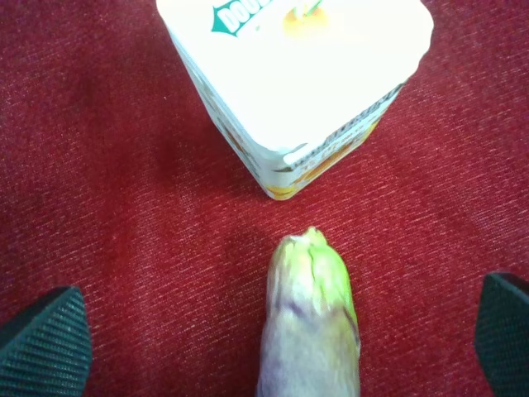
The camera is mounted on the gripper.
Give me the side offset to the small carton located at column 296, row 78, measured from the fingertips. (Unit: millimetres) Number only. Positive means right.
Answer:
2
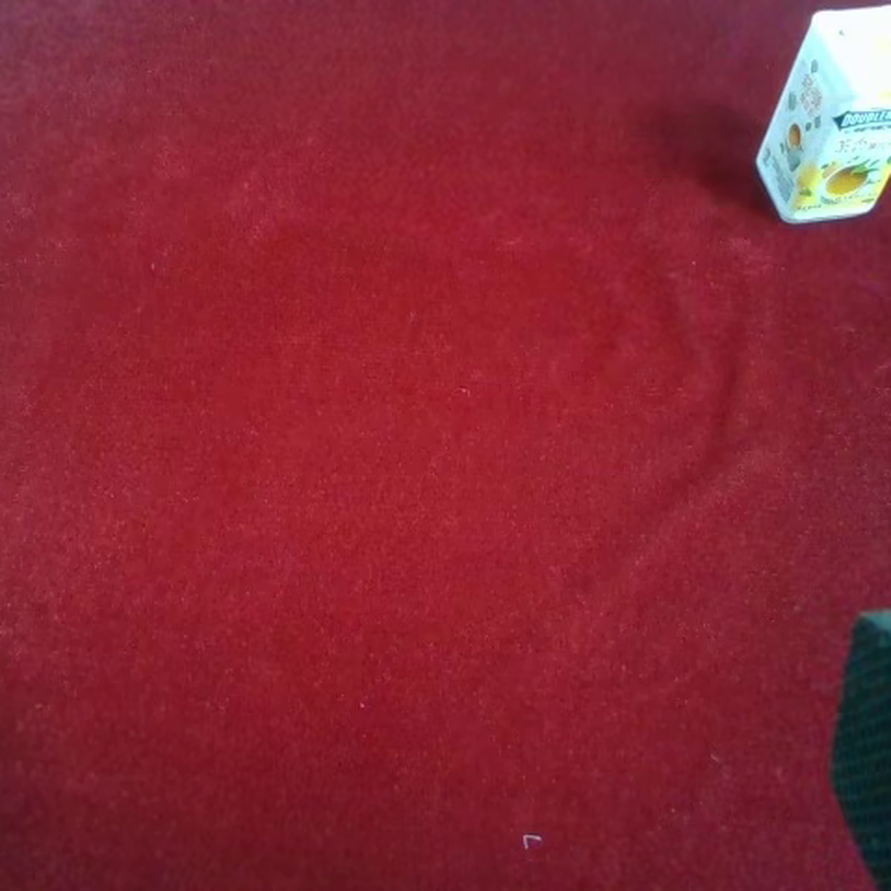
Give me the side offset to the small carton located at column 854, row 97, measured from the fingertips. (Unit: millimetres) Number only. Count right as positive.
Answer:
197
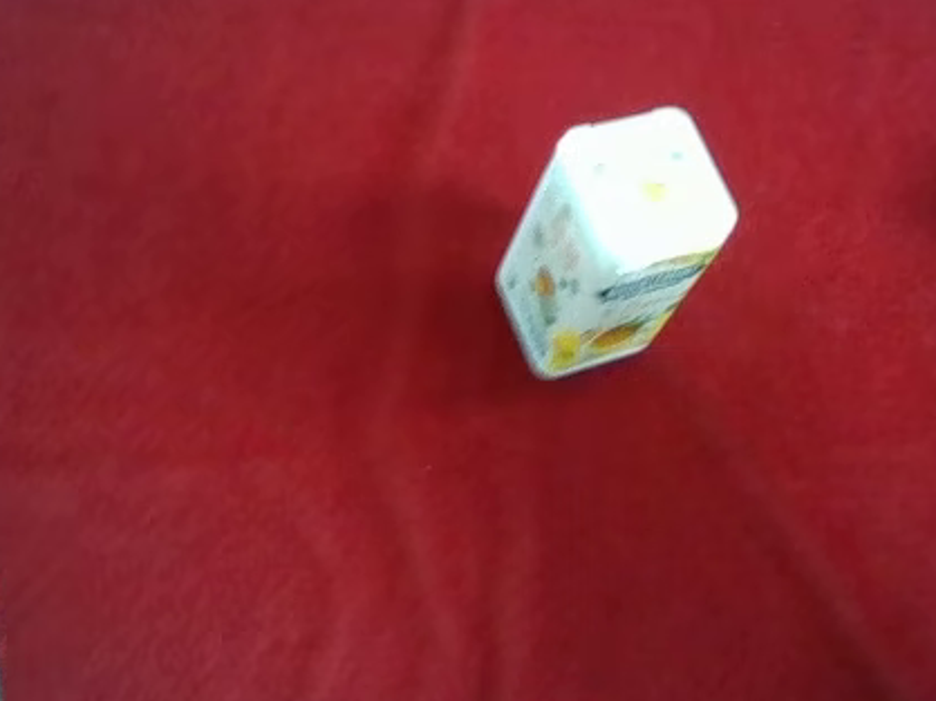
Give me the side offset to the small carton located at column 630, row 213, measured from the fingertips. (Unit: millimetres) Number only. Use signs: + is right.
Answer:
31
